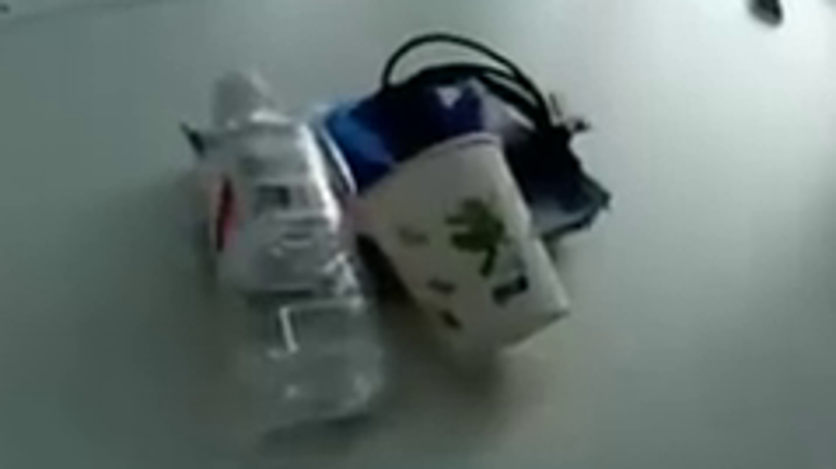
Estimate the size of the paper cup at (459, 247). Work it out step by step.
Real span ≈ 8.4 cm
Endpoints: (414, 157), (508, 345)
Span in pixels = √((508 − 414)² + (345 − 157)²) = 210 px
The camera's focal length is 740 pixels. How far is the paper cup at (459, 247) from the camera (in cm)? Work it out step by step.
Distance = focal length × real span ÷ span in pixels = 740 × 8.4 ÷ 210 = 29.6 cm
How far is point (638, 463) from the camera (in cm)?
29.0
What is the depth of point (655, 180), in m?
0.473
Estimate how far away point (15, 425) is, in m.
0.248
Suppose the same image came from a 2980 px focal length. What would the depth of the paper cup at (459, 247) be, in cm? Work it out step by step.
Distance = focal length × real span ÷ span in pixels = 2980 × 8.4 ÷ 210 = 119.2 cm
